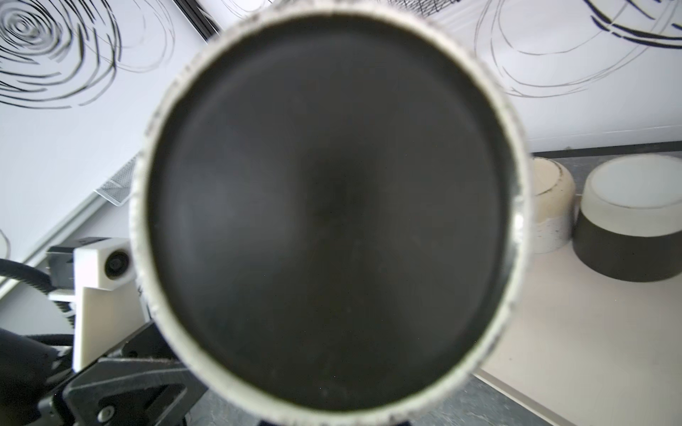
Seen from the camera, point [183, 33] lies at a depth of 655 mm.
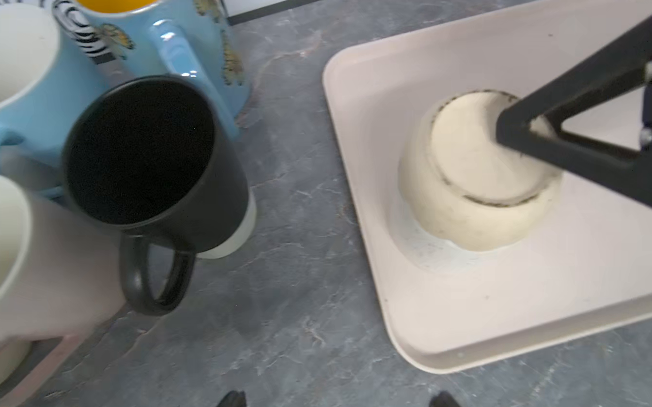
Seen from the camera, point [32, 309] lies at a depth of 176 mm.
